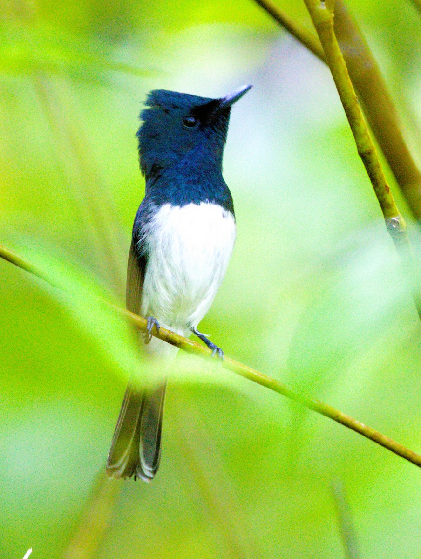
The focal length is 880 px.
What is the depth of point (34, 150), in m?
0.406
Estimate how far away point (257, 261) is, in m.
0.363
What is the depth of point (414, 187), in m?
0.223
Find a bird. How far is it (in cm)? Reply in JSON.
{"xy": [173, 252], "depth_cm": 32.6}
